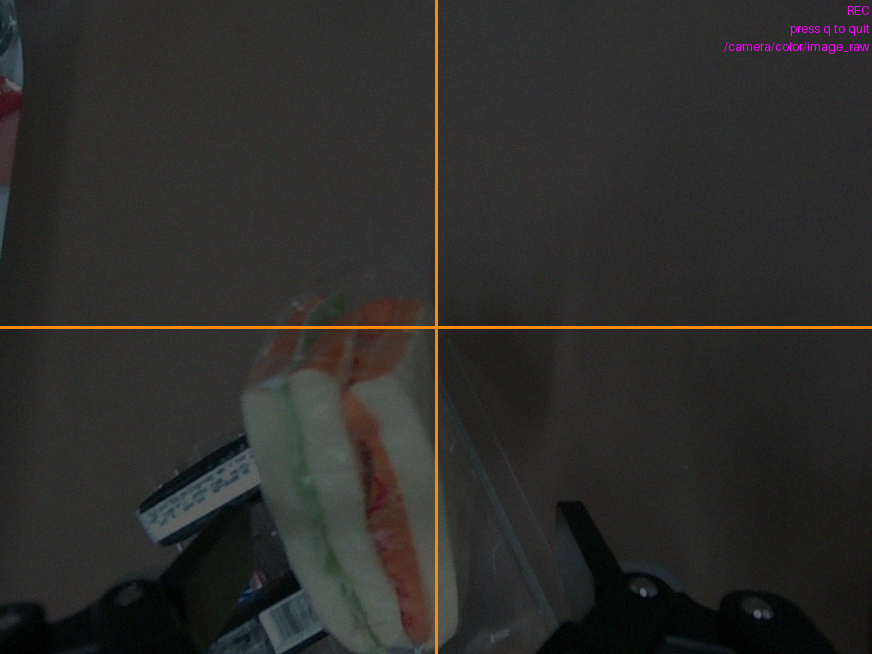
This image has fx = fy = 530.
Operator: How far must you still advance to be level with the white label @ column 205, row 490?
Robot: Approximately 8.8 cm
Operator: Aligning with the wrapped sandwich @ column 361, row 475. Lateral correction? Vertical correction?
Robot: 1.0 cm to the left and 1.9 cm up
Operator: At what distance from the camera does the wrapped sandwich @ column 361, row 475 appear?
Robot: Approximately 13.2 cm
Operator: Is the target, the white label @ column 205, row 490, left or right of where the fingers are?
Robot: Left
